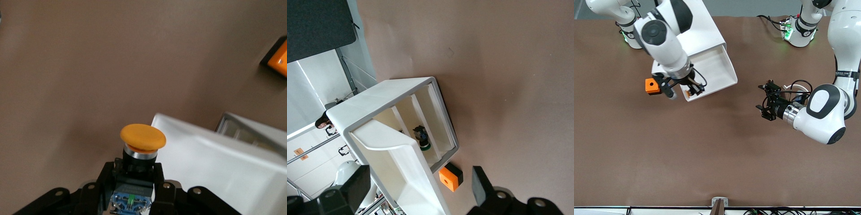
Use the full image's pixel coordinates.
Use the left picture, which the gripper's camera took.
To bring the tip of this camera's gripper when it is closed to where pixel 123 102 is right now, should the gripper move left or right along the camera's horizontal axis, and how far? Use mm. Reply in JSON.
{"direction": "left", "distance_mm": 47}

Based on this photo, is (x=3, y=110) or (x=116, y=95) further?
(x=3, y=110)

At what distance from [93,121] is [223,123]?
35.0cm

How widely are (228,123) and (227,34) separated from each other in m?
0.213

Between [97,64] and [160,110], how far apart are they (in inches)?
8.04

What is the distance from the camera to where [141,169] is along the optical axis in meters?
0.152

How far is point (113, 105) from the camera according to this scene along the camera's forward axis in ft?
1.547

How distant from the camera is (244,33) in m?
0.397

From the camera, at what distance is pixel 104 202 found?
0.123 m

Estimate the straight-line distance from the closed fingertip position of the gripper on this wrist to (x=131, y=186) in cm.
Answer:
1.6

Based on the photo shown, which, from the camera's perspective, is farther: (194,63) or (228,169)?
(194,63)

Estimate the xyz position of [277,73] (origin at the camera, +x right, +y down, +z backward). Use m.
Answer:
(0.318, -0.084, -0.411)

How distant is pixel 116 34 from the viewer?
0.424m

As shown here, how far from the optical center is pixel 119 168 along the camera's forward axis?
15.7cm

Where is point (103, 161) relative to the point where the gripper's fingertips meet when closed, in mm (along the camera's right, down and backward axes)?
(-114, 101, -354)

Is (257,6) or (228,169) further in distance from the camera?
(257,6)

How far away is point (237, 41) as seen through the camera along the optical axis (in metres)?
0.403

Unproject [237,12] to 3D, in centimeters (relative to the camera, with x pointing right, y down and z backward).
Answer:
(20.9, -21.6, -38.8)

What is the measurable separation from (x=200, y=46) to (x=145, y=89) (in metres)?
0.168

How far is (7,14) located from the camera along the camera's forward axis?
434 mm

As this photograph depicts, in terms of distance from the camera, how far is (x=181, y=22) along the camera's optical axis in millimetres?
404

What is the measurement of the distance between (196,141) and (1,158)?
626 mm

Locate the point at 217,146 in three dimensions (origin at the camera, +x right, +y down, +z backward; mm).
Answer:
(86, 45, -204)

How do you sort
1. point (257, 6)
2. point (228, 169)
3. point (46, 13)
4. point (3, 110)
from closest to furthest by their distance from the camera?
point (228, 169) → point (257, 6) → point (46, 13) → point (3, 110)

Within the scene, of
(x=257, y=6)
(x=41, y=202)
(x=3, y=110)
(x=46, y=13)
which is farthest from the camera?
(x=3, y=110)

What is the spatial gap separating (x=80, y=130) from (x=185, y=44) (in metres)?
0.366

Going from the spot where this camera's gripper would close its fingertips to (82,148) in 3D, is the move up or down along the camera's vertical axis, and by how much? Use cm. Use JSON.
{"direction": "down", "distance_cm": 6.0}
